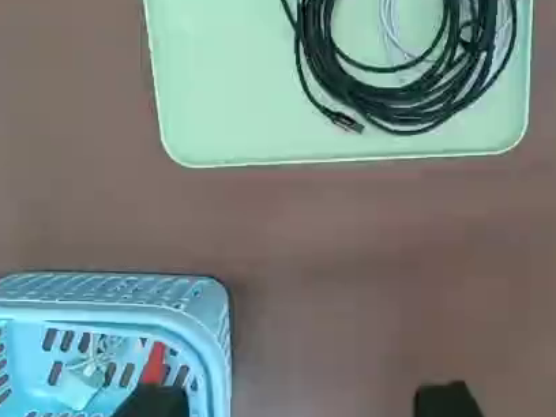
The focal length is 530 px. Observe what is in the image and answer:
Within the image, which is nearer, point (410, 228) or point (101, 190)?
point (410, 228)

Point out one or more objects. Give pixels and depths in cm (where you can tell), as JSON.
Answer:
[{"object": "black coiled cable", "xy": [402, 18]}, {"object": "white charger", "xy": [89, 365], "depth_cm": 62.9}, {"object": "green tray", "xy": [213, 47], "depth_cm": 54.9}]

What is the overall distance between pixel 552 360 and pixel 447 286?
0.158 m

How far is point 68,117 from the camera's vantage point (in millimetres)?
586

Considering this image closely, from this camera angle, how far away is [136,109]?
574 millimetres

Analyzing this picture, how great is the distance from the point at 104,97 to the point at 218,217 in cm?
17.1

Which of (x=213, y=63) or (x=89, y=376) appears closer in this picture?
(x=213, y=63)

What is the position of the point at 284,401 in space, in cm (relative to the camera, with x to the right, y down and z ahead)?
(0.8, 23.3, 63.0)

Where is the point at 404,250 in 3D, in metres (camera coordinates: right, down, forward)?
(0.139, 0.046, 0.570)

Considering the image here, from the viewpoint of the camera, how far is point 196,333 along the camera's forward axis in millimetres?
427

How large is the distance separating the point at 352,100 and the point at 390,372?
317mm

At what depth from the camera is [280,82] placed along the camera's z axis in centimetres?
54.7

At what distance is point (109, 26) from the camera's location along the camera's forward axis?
1.833 ft

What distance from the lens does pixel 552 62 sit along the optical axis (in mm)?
507

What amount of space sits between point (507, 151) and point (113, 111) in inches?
16.34

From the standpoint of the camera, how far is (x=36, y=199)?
0.612m

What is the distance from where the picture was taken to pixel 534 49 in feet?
1.661

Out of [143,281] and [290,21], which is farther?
[143,281]
